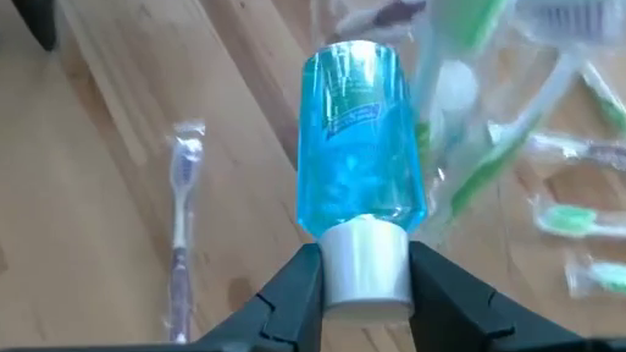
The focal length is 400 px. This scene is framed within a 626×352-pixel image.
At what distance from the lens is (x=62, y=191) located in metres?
0.249

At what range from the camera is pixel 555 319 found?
0.214m

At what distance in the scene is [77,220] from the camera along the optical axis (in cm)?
24.4

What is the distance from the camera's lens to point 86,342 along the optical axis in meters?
0.225

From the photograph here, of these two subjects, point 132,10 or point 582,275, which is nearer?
point 582,275

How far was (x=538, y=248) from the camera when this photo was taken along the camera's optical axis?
0.225 meters

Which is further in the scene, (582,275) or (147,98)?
(147,98)

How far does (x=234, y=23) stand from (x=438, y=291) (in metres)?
0.248

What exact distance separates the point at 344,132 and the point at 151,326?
18.5 cm

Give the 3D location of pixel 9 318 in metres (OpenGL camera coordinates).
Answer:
(-0.175, -0.082, -0.231)

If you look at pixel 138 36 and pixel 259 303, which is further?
pixel 138 36

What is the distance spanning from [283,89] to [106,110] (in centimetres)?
11.5

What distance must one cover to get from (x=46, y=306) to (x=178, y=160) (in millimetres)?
112

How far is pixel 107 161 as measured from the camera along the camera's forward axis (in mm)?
253

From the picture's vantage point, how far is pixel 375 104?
106 millimetres

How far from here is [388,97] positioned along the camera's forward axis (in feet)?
0.355

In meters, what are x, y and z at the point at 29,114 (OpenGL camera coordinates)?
(-0.183, 0.040, -0.263)

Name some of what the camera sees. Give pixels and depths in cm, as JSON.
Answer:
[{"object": "small blue bottle", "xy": [358, 141], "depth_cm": 10.1}]
